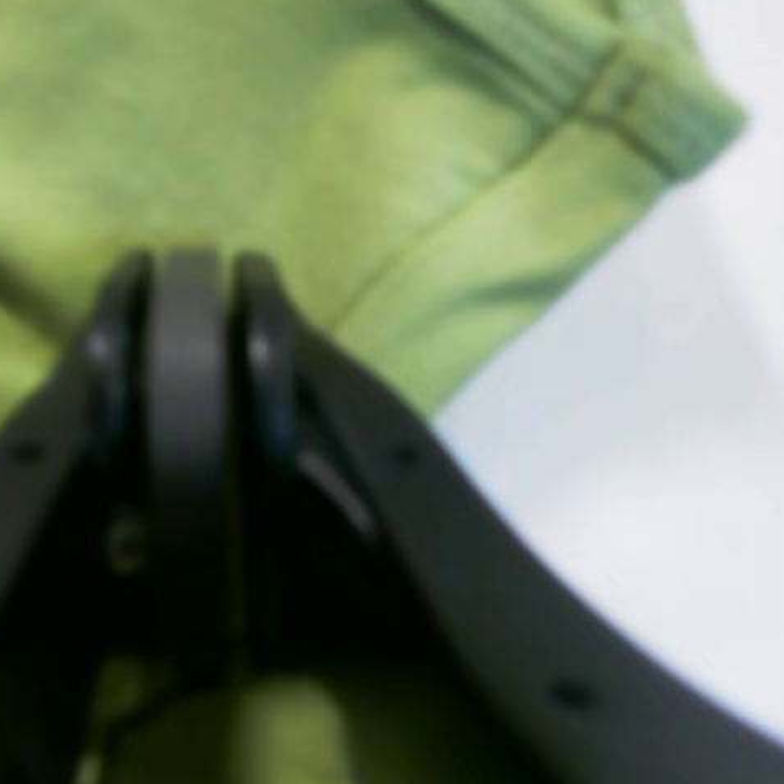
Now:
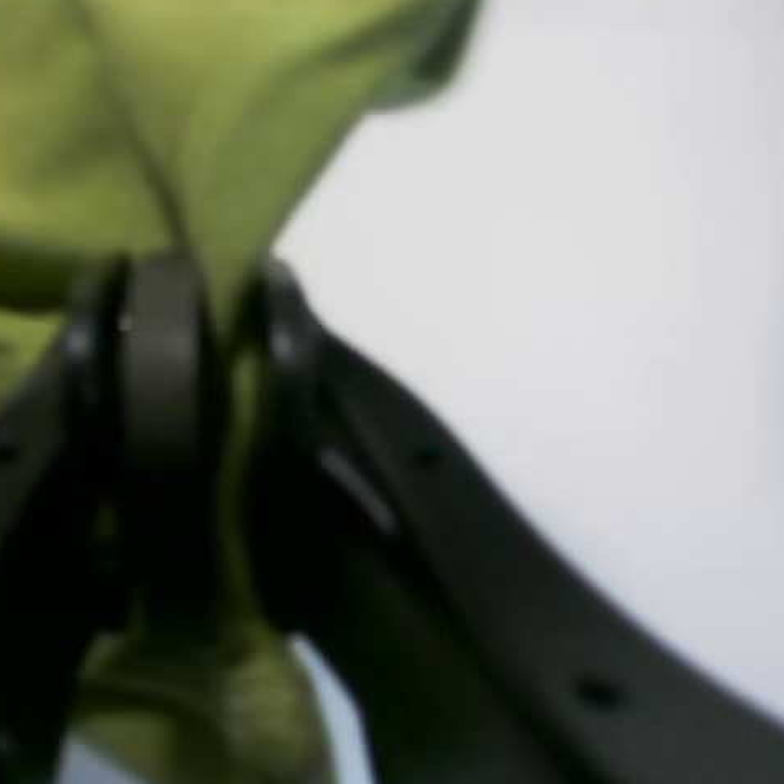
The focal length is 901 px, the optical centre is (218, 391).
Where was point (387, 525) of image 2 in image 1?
on the gripper
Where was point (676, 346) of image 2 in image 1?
out of view
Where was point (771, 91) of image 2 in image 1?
out of view
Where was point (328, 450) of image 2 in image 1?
on the gripper
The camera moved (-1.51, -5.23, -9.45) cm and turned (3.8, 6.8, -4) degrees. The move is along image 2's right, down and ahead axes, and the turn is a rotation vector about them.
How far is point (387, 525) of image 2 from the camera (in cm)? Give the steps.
Match in image 1: it moves with the camera, so can't triangulate
Depth by eye: about 7.8 cm
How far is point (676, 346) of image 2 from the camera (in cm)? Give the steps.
Match in image 1: out of view, so can't triangulate
Depth by eye: about 25.5 cm
